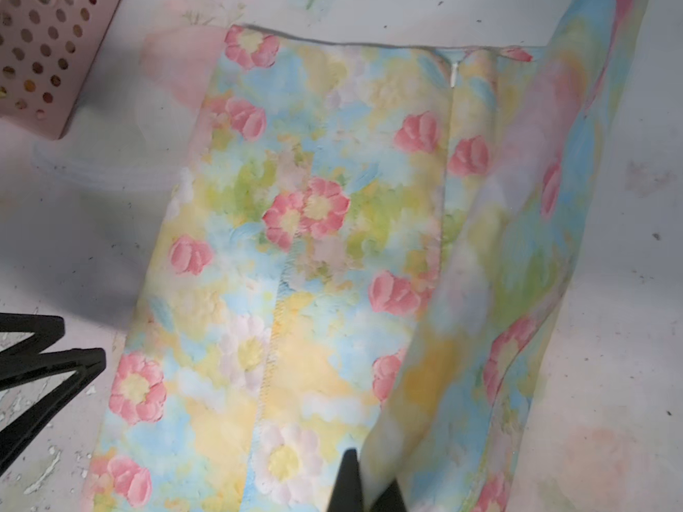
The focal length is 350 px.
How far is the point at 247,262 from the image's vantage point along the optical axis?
27.7 cm

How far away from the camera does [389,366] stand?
243 millimetres

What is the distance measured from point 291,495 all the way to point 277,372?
0.253 ft

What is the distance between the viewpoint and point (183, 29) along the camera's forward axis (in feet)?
1.073

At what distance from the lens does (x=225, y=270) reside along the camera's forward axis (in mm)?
280

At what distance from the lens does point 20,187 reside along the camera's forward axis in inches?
13.04

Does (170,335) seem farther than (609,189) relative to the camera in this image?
Yes

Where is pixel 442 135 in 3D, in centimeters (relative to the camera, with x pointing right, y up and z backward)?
(7.8, 8.5, -26.5)

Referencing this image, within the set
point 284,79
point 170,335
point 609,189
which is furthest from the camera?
point 284,79

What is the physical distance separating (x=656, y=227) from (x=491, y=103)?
138 millimetres

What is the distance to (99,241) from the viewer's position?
0.306 m

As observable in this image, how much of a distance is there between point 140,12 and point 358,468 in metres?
0.409

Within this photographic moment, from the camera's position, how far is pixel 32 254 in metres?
0.316

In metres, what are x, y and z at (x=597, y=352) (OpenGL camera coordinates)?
(0.169, -0.059, -0.219)

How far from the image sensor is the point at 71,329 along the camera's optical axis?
0.973 ft

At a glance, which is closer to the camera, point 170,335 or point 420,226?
point 420,226

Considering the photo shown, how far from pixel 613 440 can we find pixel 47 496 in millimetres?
409

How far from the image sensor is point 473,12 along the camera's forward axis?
277 millimetres

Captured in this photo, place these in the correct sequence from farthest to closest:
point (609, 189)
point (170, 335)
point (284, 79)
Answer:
point (284, 79), point (170, 335), point (609, 189)

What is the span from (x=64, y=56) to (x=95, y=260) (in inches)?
6.39

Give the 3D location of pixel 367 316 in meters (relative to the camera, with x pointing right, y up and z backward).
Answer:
(0.020, -0.042, -0.252)

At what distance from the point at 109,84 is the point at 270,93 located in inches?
6.05

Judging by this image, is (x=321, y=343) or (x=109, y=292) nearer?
(x=321, y=343)
